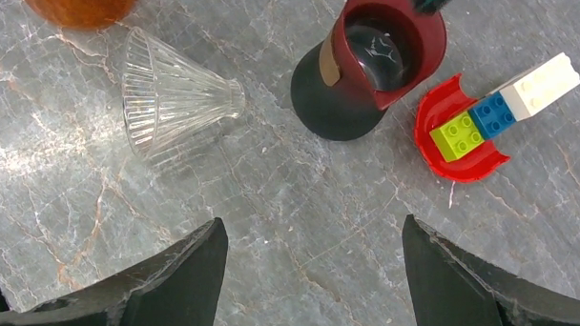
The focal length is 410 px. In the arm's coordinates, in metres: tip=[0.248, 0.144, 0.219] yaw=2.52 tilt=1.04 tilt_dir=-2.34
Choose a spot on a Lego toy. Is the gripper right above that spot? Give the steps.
Lego toy: at (493, 117)
Going straight down, the gripper lands at: (254, 233)
Error right in the image: about 0.197 m
Error up in the image: about 0.099 m
Image right, in the arm's axes = (cos(yaw), sin(yaw)) = (cos(2.52), sin(2.52)) = (-0.813, 0.582)
Image up, in the arm's axes = (-sin(yaw), cos(yaw)) = (-0.582, -0.813)
Move = error right * image right + error up * image up = 0.197 * (-0.813, 0.582) + 0.099 * (-0.582, -0.813) = (-0.218, 0.034) m
Target = tip + move = (0.248, 0.144) + (-0.218, 0.034) = (0.030, 0.178) m
Distance to move = sqrt((-0.218)^2 + 0.034^2) = 0.221 m
Lined up (within 0.02 m)? 0.221 >= 0.02, so no
